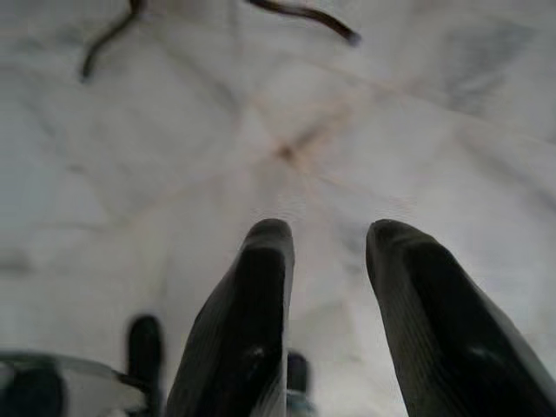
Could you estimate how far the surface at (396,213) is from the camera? 71.4 cm
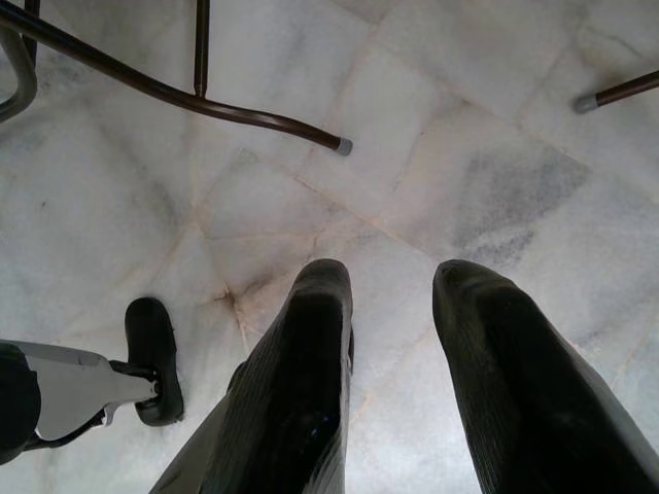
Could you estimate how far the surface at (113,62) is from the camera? 48.9 cm
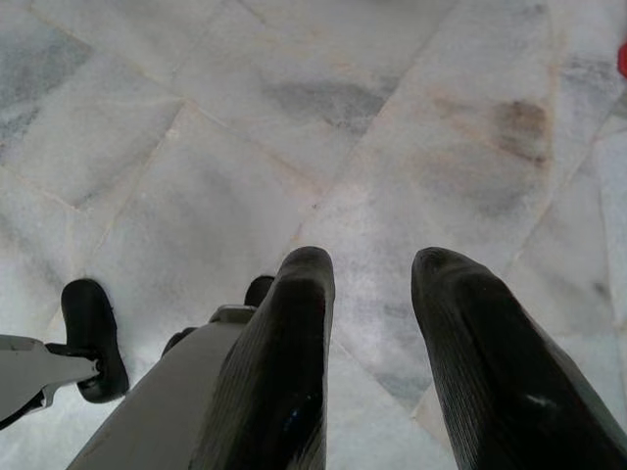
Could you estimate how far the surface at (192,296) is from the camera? 64.0 cm
